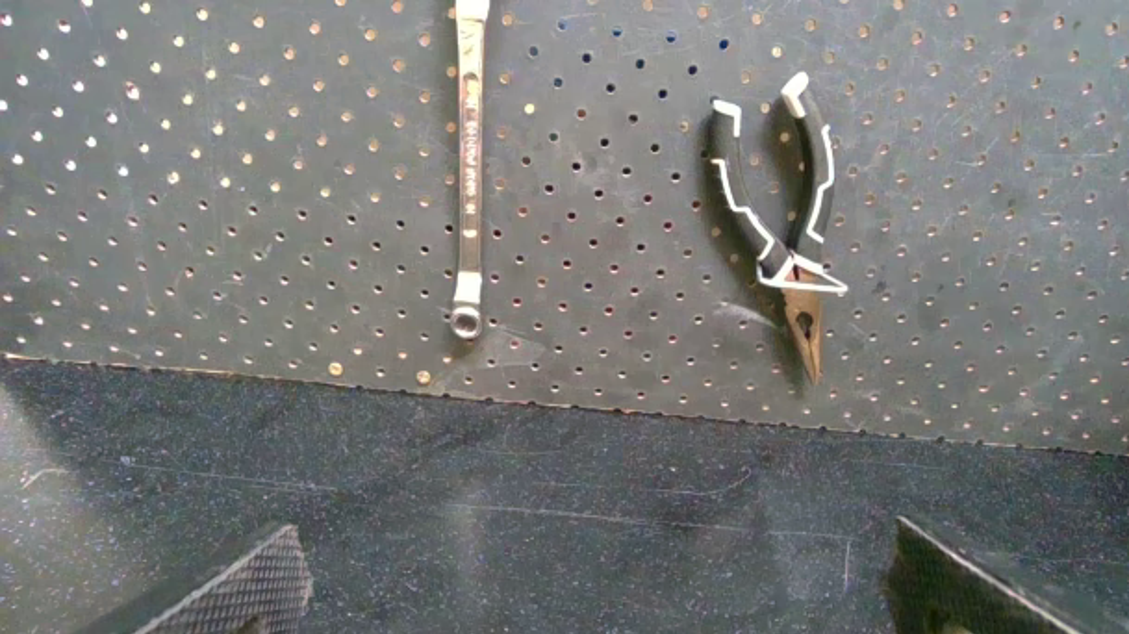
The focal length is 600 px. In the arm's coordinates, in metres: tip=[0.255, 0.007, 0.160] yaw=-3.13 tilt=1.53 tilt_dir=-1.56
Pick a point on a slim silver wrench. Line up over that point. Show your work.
Slim silver wrench: at (471, 136)
Where the gripper would land: below the picture
Gap right in the picture ≈ -0.071 m
Gap up in the picture ≈ 0.231 m
Picture right, in the arm's axes = (cos(yaw), sin(yaw)) = (cos(-3.13), sin(-3.13)) = (-1.000, -0.012)
Picture up, in the arm's axes = (-sin(yaw), cos(yaw)) = (0.012, -1.000)
Move = gap right × picture right + gap up × picture up = -0.071 × (-1.000, -0.012) + 0.231 × (0.012, -1.000) = (0.074, -0.230) m
Goal = tip + move = (0.255, 0.007) + (0.074, -0.230) = (0.329, -0.223) m
Distance to move = √(0.074² + (-0.230)²) = 0.242 m
Lined up before the move (within 0.02 m)? 0.242 ≥ 0.02, so no
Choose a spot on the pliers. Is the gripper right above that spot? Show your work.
Pliers: at (792, 271)
Where the gripper would land: below the picture
Gap right in the picture ≈ 0.099 m
Gap up in the picture ≈ 0.228 m
Picture right, in the arm's axes = (cos(yaw), sin(yaw)) = (cos(-3.13), sin(-3.13)) = (-1.000, -0.012)
Picture up, in the arm's axes = (-sin(yaw), cos(yaw)) = (0.012, -1.000)
Move = gap right × picture right + gap up × picture up = 0.099 × (-1.000, -0.012) + 0.228 × (0.012, -1.000) = (-0.096, -0.229) m
Goal = tip + move = (0.255, 0.007) + (-0.096, -0.229) = (0.159, -0.222) m
Distance to move = √((-0.096)² + (-0.229)²) = 0.248 m
Lined up (within 0.02 m)? 0.248 ≥ 0.02, so no
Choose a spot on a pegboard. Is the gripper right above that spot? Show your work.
Pegboard: at (228, 130)
Where the gripper would land: below the picture
Gap right in the picture ≈ -0.192 m
Gap up in the picture ≈ 0.230 m
Picture right, in the arm's axes = (cos(yaw), sin(yaw)) = (cos(-3.13), sin(-3.13)) = (-1.000, -0.012)
Picture up, in the arm's axes = (-sin(yaw), cos(yaw)) = (0.012, -1.000)
Move = gap right × picture right + gap up × picture up = -0.192 × (-1.000, -0.012) + 0.230 × (0.012, -1.000) = (0.195, -0.228) m
Goal = tip + move = (0.255, 0.007) + (0.195, -0.228) = (0.450, -0.221) m
Distance to move = √(0.195² + (-0.228)²) = 0.300 m
Lined up (within 0.02 m)? 0.300 ≥ 0.02, so no
